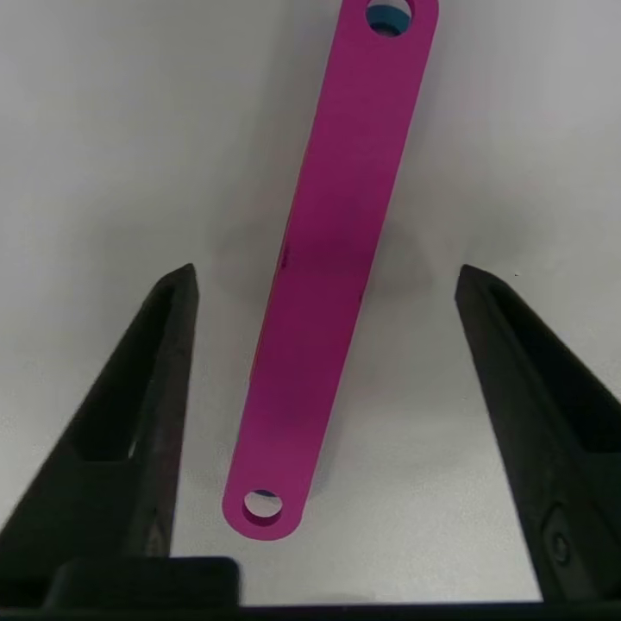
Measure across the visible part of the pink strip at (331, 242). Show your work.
Real size: about 11.7 cm
Endpoints: (257, 538), (383, 36)
Size in the image = sqrt((383 - 257)^2 + (538 - 36)^2) = 518 px
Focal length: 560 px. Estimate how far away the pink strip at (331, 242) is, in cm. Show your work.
Distance from the camera = focal length * real size / size in the image = 560 * 11.7 / 518 = 12.6 cm
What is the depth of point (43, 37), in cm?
12.9
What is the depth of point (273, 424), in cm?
12.9
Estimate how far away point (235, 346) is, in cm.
14.0
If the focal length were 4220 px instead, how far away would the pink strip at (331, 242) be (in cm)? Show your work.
Distance from the camera = focal length * real size / size in the image = 4220 * 11.7 / 518 = 95.3 cm
